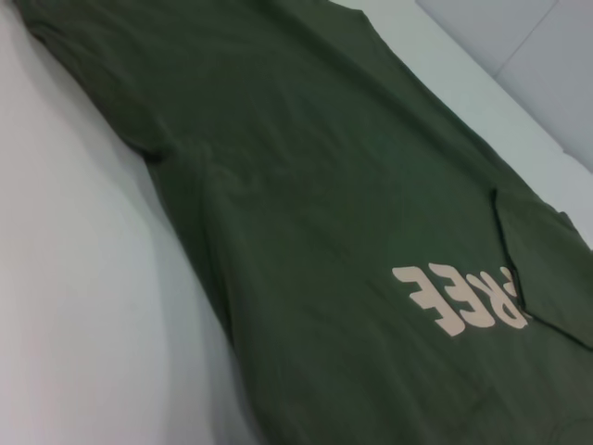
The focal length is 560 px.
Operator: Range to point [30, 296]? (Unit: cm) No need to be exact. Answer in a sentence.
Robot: The distance from the camera to point [30, 296] is 22 centimetres.
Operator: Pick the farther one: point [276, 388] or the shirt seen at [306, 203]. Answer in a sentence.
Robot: As for point [276, 388] and the shirt seen at [306, 203], the farther away is the shirt seen at [306, 203].
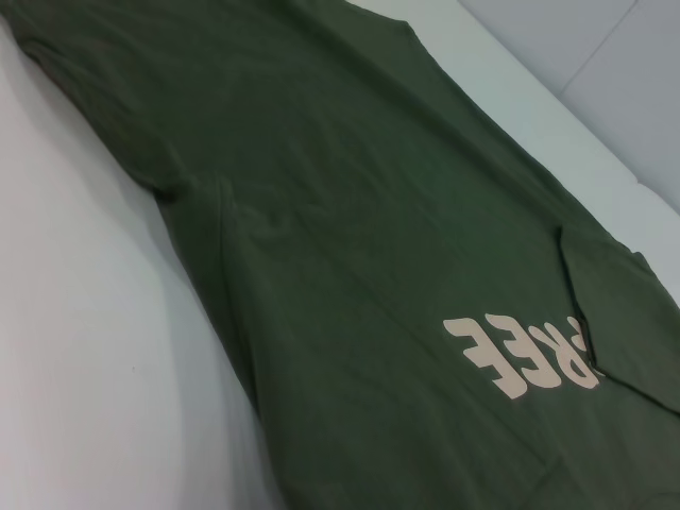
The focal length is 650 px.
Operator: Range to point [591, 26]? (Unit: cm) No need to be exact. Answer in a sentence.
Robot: The distance from the camera to point [591, 26] is 98 centimetres.
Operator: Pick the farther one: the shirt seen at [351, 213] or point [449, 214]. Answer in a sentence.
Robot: As for the shirt seen at [351, 213] and point [449, 214], the farther away is point [449, 214].
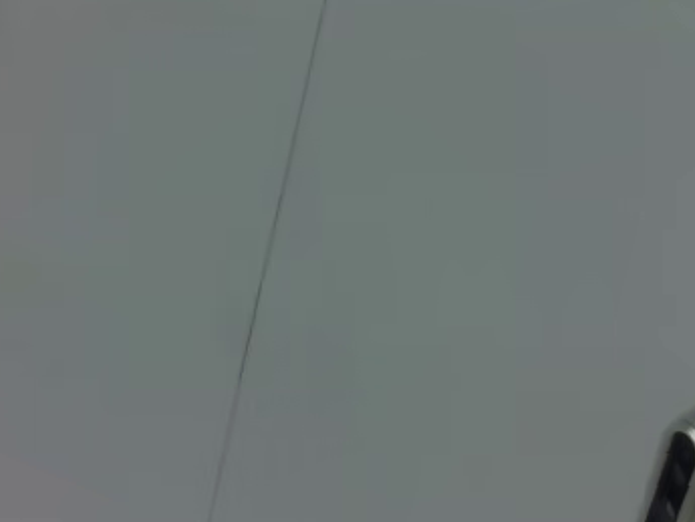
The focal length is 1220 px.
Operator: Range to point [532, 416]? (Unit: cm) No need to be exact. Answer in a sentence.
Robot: The distance from the camera to point [532, 416] is 92 centimetres.
